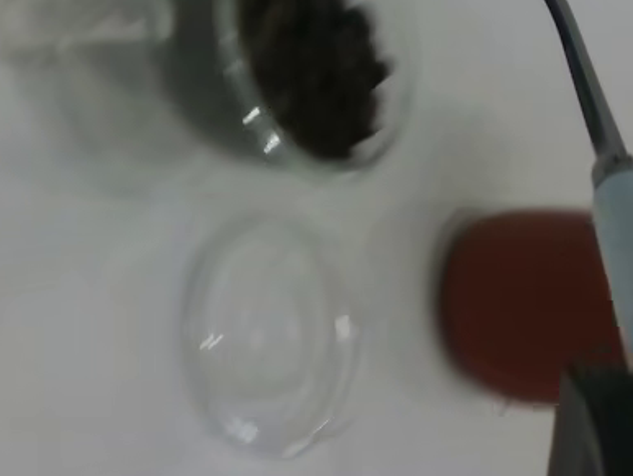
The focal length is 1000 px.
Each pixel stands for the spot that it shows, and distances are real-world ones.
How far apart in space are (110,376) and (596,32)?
404 mm

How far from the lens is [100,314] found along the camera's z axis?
1.014 feet

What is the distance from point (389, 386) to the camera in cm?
42.5

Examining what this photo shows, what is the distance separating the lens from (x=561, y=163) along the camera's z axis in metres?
0.55

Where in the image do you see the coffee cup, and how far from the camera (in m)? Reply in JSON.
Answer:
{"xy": [238, 32], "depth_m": 0.249}

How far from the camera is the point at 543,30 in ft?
1.78

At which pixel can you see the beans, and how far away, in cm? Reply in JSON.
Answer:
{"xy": [312, 32], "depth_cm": 27.4}

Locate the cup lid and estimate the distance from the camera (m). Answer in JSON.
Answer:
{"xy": [271, 337], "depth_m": 0.368}

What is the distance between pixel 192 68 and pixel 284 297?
5.15 inches

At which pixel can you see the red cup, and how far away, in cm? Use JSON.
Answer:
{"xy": [515, 302], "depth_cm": 42.0}

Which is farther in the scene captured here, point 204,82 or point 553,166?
point 553,166

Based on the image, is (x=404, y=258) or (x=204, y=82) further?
(x=404, y=258)

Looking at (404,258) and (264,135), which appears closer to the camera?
(264,135)

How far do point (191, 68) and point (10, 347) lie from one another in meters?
0.10

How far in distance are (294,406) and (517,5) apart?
25.8cm

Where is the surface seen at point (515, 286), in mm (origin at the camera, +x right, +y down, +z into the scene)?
(82, 20, 421)

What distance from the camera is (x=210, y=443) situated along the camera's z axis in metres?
0.34

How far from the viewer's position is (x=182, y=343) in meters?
0.33

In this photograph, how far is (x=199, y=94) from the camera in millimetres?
268

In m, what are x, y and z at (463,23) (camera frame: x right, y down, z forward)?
(0.070, -0.102, 0.479)

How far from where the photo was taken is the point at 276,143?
264 mm
